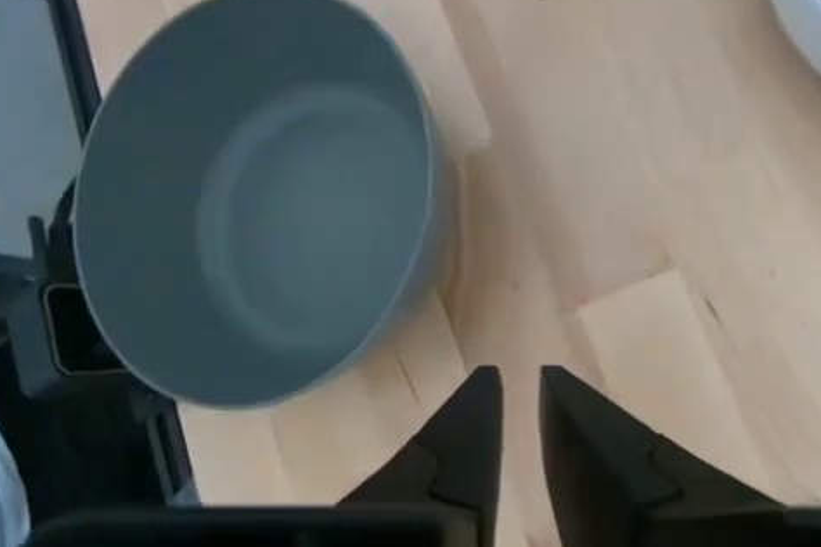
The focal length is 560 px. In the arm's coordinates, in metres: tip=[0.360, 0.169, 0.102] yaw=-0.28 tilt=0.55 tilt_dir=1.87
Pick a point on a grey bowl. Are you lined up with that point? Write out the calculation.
Grey bowl: pixel (260, 206)
Spot straight below the gripper: (596, 364)
Offset right in the image ~ -0.155 m
Offset up in the image ~ 0.072 m
Image right, in the arm's axes = (cos(yaw), sin(yaw)) = (cos(-0.28), sin(-0.28)) = (0.961, -0.276)
Image up, in the arm's axes = (-sin(yaw), cos(yaw)) = (0.276, 0.961)
Move = offset right * image right + offset up * image up = -0.155 * (0.961, -0.276) + 0.072 * (0.276, 0.961) = (-0.129, 0.112) m
Goal = tip + move = (0.360, 0.169) + (-0.129, 0.112) = (0.231, 0.281) m
Length of the move = sqrt((-0.129)**2 + 0.112**2) = 0.171 m
Lined up (within 0.02 m)? 0.171 >= 0.02, so no
